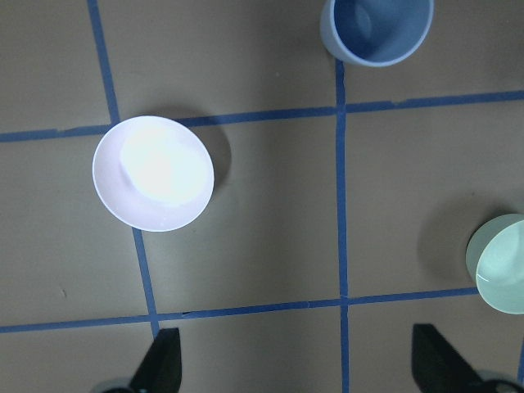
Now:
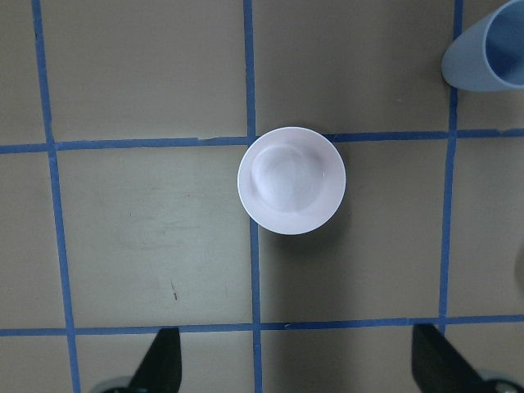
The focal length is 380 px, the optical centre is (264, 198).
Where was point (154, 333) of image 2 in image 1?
[50, 330]
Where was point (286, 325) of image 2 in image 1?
[183, 314]
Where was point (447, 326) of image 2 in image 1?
[349, 306]
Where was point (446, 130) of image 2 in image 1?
[334, 105]
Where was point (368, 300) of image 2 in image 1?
[265, 286]
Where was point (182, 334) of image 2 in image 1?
[80, 329]
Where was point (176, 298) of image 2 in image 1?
[66, 295]
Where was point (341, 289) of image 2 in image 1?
[236, 277]
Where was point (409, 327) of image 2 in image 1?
[311, 310]
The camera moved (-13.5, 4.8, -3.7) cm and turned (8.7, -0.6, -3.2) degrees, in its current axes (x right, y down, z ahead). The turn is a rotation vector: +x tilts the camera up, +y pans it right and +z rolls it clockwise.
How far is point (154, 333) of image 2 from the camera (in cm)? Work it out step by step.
Same point in image 1: (50, 330)
Lens distortion: small
Without the rotation = (50, 330) rotated by (-8.7, 0.6, 3.2) degrees = (32, 384)
Shift in x = 32 − 154 = -122 px
Pixels from centre = 32 − 264 = -232 px
Depth = (focal length × move right − pixels from centre × move ahead) / shift = (380 × (-13.5) − (-232) × (-3.7)) / (-122) = (-5130 − 858.4) / (-122) = -5988.4 / (-122) = 49.1 cm
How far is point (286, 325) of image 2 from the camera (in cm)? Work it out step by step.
Same point in image 1: (183, 314)
Lens distortion: small
Without the rotation = (183, 314) rotated by (-8.7, 0.6, 3.2) degrees = (174, 375)
Shift in x = 174 − 286 = -112 px
Pixels from centre = 174 − 264 = -90 px
Depth = (focal length × move right − pixels from centre × move ahead) / shift = (380 × (-13.5) − (-90) × (-3.7)) / (-112) = (-5130 − 333) / (-112) = -5463 / (-112) = 48.8 cm
